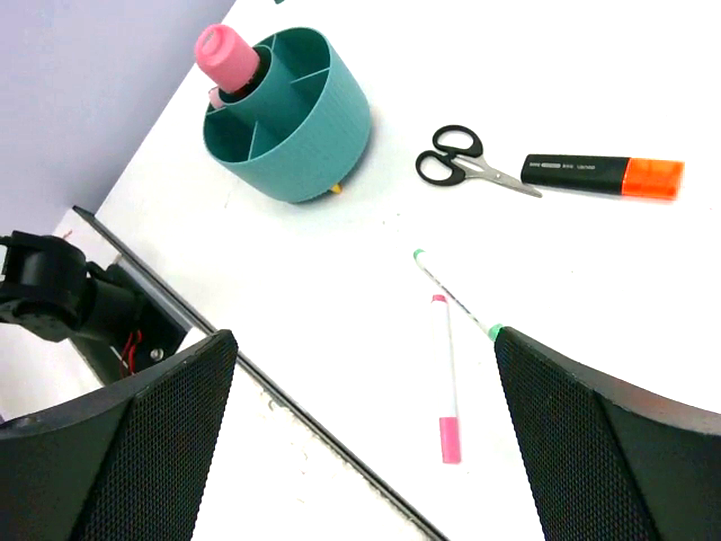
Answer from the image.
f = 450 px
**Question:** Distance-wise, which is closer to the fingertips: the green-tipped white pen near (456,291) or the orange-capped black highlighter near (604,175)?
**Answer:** The green-tipped white pen

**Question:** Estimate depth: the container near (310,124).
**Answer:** 361mm

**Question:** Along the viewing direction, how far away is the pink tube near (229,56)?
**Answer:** 345mm

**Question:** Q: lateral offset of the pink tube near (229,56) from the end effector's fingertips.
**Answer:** Left 109mm

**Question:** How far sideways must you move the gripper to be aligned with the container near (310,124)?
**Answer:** Left 47mm

